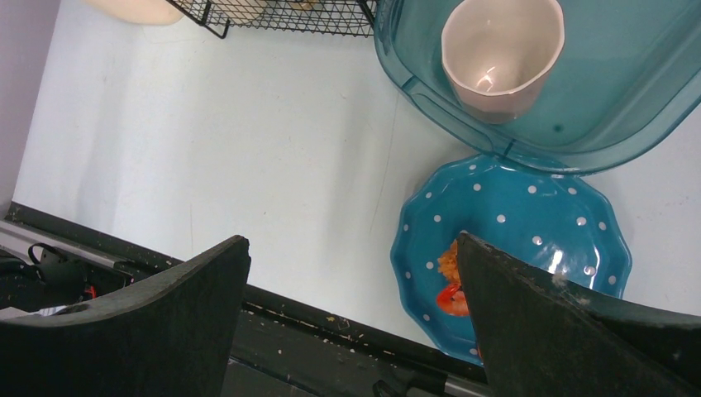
[request] Does a leftward nudge carry the cup located at column 503, row 37 toward the centre or away from the centre of the image?
[reply] toward the centre
[request] To move the cup located at column 503, row 37 away from the middle of the image, do I slide it left or right?
[reply] right
[request] The blue plate located at column 539, row 215 should sit in the middle of the final image. Adding canvas is not allowed, only trimming: which side, right or left?
[reply] left
